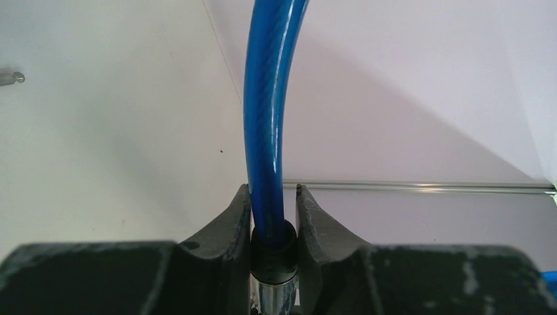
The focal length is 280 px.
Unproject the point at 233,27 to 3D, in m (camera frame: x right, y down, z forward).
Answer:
(-0.103, -0.291, 0.621)

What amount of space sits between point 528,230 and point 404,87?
620 mm

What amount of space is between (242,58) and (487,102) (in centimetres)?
61.1

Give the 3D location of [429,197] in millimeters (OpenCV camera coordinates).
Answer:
(517, 137, 973)

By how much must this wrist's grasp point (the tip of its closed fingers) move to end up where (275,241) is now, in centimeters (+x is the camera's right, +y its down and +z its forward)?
(0.0, 1.6, -3.6)

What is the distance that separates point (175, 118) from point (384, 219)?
76.5cm

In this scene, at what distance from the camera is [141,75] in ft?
1.311

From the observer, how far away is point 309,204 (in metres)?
0.114

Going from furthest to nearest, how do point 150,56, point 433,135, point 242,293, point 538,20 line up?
point 433,135 > point 538,20 > point 150,56 > point 242,293

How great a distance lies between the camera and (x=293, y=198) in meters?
1.045

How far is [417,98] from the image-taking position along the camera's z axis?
70.5 cm

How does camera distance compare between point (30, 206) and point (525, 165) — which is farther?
point (525, 165)

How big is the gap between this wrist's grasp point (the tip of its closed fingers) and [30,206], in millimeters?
256

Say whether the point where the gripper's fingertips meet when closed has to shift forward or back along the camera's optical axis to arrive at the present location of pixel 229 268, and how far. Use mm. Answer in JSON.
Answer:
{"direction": "back", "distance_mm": 81}

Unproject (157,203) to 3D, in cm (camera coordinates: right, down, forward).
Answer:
(-18.9, 6.9, 43.4)

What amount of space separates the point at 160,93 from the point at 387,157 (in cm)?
70.6

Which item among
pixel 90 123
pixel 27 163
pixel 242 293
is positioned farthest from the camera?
pixel 90 123

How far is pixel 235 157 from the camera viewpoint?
2.406 ft

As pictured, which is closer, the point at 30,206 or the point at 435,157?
the point at 30,206

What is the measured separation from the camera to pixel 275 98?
3.05 inches

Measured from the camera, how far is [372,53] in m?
0.629

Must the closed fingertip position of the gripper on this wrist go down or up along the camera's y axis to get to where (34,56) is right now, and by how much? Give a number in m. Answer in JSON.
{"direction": "up", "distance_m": 0.113}

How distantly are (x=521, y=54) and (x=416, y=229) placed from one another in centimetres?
56.1

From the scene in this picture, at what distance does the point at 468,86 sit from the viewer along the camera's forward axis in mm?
660

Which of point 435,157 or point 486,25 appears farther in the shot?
point 435,157

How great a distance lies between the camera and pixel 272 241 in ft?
0.371

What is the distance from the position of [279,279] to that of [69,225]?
28.3cm
